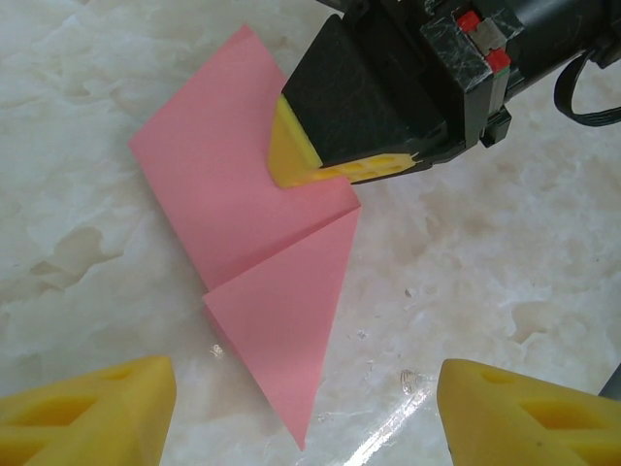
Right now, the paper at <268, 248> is 0.09 m from the gripper tips.
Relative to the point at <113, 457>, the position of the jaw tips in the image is higher.
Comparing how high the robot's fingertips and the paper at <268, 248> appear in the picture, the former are lower.
